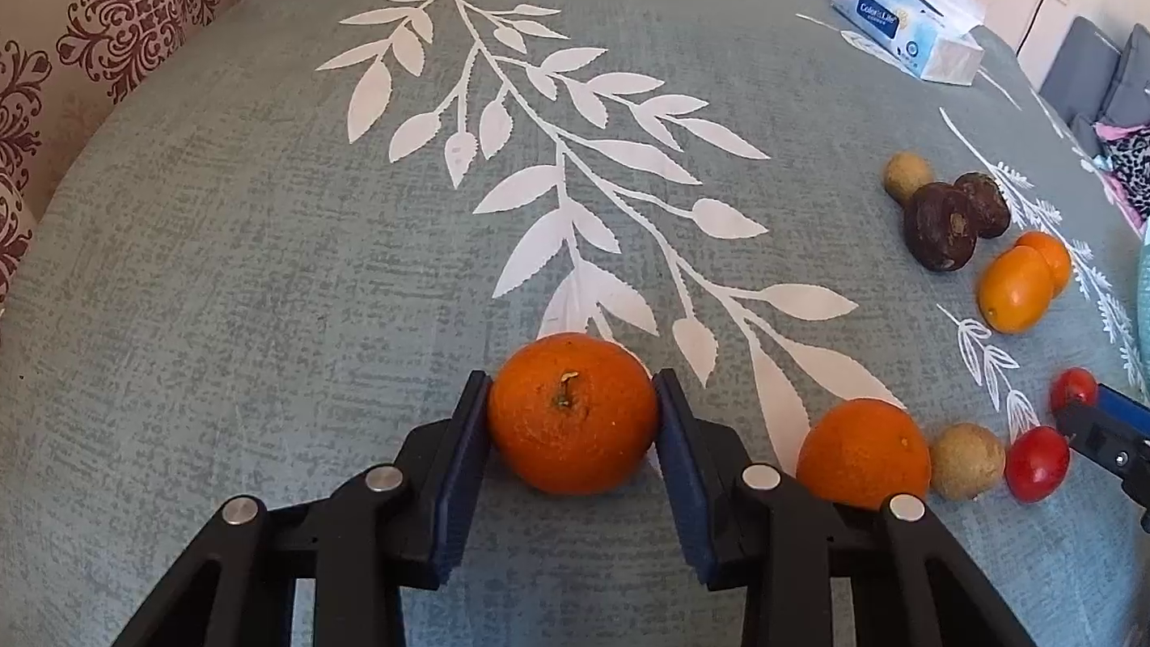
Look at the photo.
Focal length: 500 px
- How broad is the orange fruit near (570, 403) (meters)? Number only.
= 0.036
- Find the depth of the small brown fruit near (966, 450). Report lengths in meters. Number only.
= 0.108
